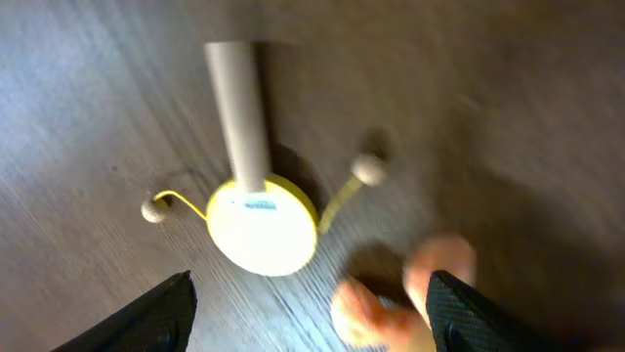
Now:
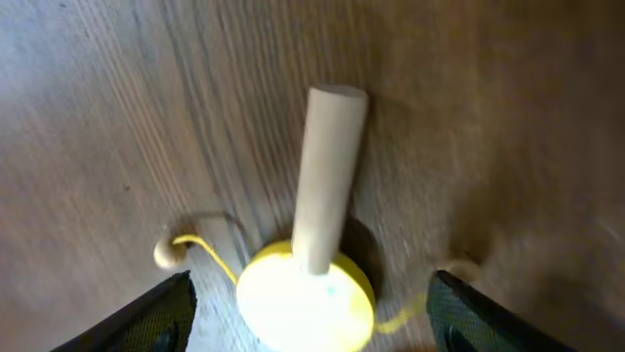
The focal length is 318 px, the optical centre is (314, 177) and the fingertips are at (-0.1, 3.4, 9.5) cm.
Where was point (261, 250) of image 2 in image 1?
[217, 188]
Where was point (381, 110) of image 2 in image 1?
[271, 52]
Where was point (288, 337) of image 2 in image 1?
[256, 257]
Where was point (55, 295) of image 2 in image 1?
[84, 277]
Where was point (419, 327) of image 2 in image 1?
[357, 225]
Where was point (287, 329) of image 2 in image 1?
[253, 249]
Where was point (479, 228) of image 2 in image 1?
[375, 130]
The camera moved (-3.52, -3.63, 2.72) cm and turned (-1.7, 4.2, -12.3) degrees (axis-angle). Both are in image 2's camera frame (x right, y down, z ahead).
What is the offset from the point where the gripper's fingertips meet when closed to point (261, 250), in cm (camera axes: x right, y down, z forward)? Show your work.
In image 1: (217, 188)
Lens distortion: small
With the camera's turn undone = (217, 188) rotated by (1.7, -4.2, 12.3) degrees = (192, 155)
Parallax in y = 155 − 250 = -95 px
Pixels from centre = 155 − 177 = -22 px
Depth = (focal length × move down − pixels from centre × move ahead) / parallax = (318 × (-3.63) − (-22) × 2.72) / (-95) = (-1154.34 − (-59.84)) / (-95) = -1094.5 / (-95) = 11.5 cm
Right of the camera = (x − centre x) × depth / focal length = (261 − 314) × 11.5 / 318 = -1.9 cm
Down from the camera = (y − centre y) × depth / focal length = (250 − 177) × 11.5 / 318 = 2.6 cm
Offset = (right, down, depth) − fingertips = (-1.9, 2.6, 11.5) − (-0.1, 3.4, 9.5) = (-1.8, -0.8, 2.0) cm
Would the fingertips close on that exact spot? no
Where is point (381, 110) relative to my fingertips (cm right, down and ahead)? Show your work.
In image 1: (271, 52)
Lens distortion: small
With the camera's turn undone = (271, 52) rotated by (1.7, -4.2, 12.3) degrees = (276, 31)
Parallax in x = 276 − 381 = -105 px
Pixels from centre = 276 − 314 = -38 px
Depth = (focal length × move right − pixels from centre × move ahead) / parallax = (318 × (-3.52) − (-38) × 2.72) / (-105) = (-1119.36 − (-103.36)) / (-105) = -1016 / (-105) = 9.7 cm
Right of the camera = (x − centre x) × depth / focal length = (381 − 314) × 9.7 / 318 = 2.0 cm
Down from the camera = (y − centre y) × depth / focal length = (110 − 177) × 9.7 / 318 = -2.0 cm
Offset = (right, down, depth) − fingertips = (2.0, -2.0, 9.7) − (-0.1, 3.4, 9.5) = (2.1, -5.4, 0.2) cm
Would the fingertips close on that exact spot? no
